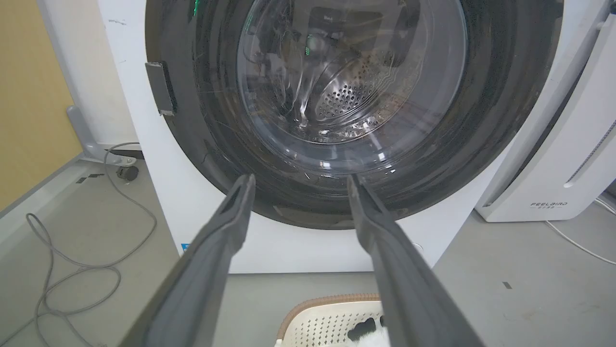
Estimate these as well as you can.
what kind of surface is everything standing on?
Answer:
a plain grey floor
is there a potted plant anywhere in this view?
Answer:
no, there's no potted plant in view.
Which is nearer to us in this shot, the door at <500, 96> or the spot at pixel <128, 319>?
Answer:
door at <500, 96>
What distance separates the spot at pixel <286, 300> from the camera? Use metres. Leave out the unit.
Answer:
0.534
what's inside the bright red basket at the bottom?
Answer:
the basket isn't red, it's a pale cream colour, and it has something black and something white in it.
What's the distance to the spot at pixel <75, 122> from the camera position? Use metres. Leave out the unit.
Answer:
0.795
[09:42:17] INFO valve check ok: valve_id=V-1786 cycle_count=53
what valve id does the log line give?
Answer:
the valve id in the log is V-1786.
